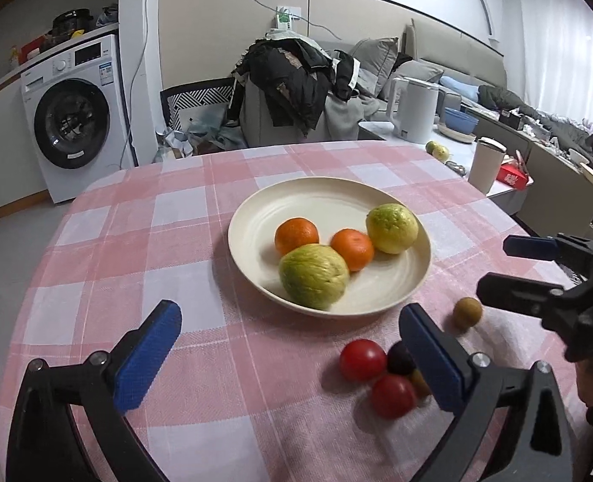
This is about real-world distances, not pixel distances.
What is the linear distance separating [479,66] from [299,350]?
3.558 meters

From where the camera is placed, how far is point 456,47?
181.8 cm

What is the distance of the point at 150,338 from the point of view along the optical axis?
3.17 inches

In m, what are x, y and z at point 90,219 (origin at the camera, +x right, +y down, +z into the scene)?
(-0.336, -0.031, 0.329)

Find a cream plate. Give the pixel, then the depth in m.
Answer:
[254, 212], 0.327 m

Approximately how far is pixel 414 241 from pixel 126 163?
5.320 ft

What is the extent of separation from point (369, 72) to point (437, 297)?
174.7 cm

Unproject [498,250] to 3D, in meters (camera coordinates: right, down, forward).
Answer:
(0.311, 0.019, 0.315)

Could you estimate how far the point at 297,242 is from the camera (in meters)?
0.266

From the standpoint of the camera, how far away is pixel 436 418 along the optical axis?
154 millimetres

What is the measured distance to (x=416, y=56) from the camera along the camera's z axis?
1783mm

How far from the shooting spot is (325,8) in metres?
1.423

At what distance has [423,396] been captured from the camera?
0.560 ft

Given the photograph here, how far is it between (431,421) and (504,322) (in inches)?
6.09

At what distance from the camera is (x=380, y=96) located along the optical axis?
5.284ft

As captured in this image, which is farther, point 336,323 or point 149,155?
point 149,155

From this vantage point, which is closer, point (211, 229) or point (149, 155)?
point (211, 229)

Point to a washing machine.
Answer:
[71, 122]

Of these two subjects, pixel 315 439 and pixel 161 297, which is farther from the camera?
pixel 161 297
